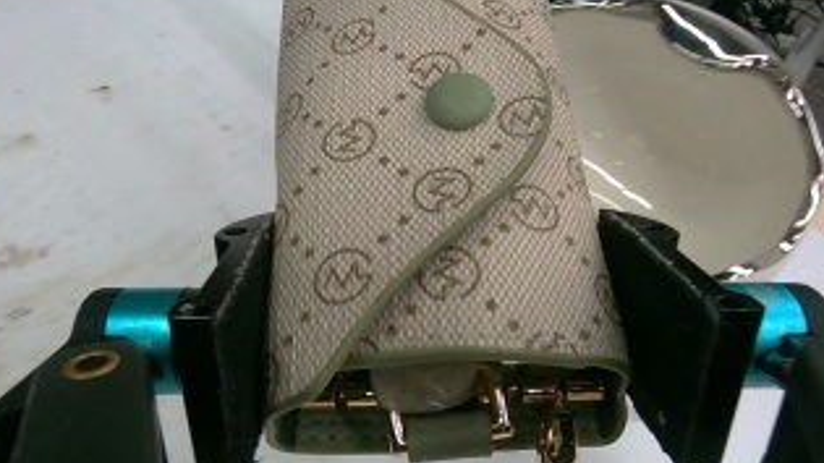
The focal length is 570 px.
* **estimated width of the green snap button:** 0.012 m.
